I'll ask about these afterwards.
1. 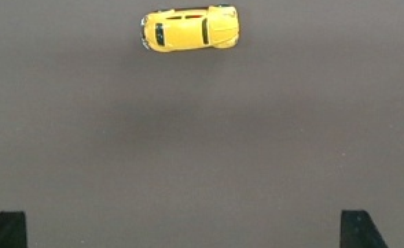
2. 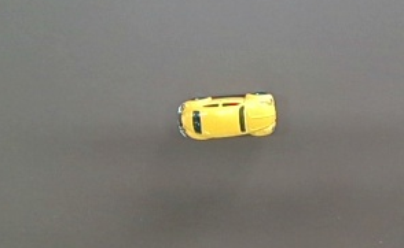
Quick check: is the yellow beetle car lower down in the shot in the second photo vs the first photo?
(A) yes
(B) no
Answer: A
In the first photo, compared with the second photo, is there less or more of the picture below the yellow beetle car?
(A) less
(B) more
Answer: B
